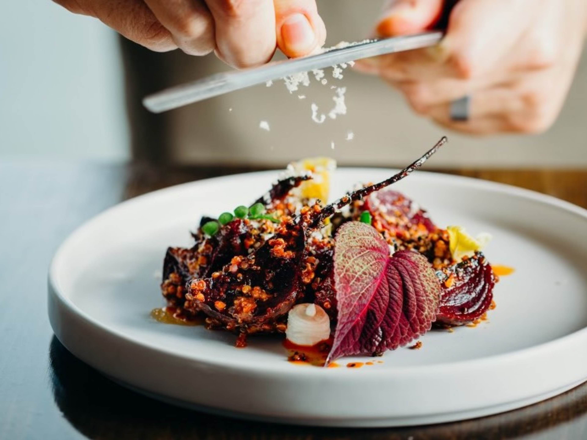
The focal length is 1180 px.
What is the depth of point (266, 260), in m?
0.506
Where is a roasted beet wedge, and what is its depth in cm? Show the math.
Location: (253, 285)
Edges: (209, 315), (304, 250)
Size in pixels = sqrt((304 - 209)^2 + (315 - 250)^2) = 115 px
Real size: about 4.9 cm
Distance from the camera = focal length * real size / size in pixels = 1180 * 4.9 / 115 = 50.3 cm
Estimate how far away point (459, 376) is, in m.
0.444
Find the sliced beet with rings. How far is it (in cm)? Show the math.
Location: (465, 291)
Edges: (448, 325), (484, 255)
Size in pixels = sqrt((484 - 448)^2 + (325 - 255)^2) = 79 px
Real size: about 3.5 cm
Distance from the camera = focal length * real size / size in pixels = 1180 * 3.5 / 79 = 52.3 cm
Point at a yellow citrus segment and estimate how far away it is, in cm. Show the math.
Location: (318, 177)
Edges: (316, 157), (316, 198)
Size in pixels = 198 - 157 = 41 px
Real size: about 2.0 cm
Distance from the camera = focal length * real size / size in pixels = 1180 * 2.0 / 41 = 57.6 cm
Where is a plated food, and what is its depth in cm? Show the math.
Location: (330, 268)
Edges: (164, 266), (492, 270)
Size in pixels = sqrt((492 - 164)^2 + (270 - 266)^2) = 328 px
Real size: about 14.2 cm
Distance from the camera = focal length * real size / size in pixels = 1180 * 14.2 / 328 = 51.1 cm
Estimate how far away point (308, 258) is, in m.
0.512
